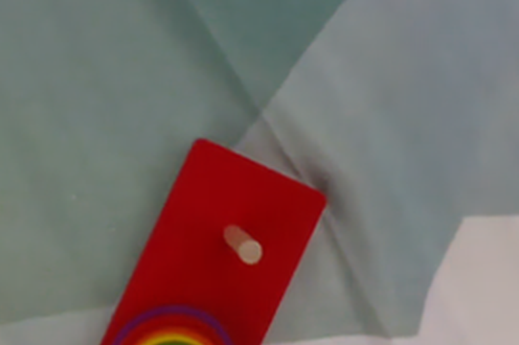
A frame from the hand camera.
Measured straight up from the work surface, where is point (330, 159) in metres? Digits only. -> 0.000
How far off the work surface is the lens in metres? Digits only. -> 0.357
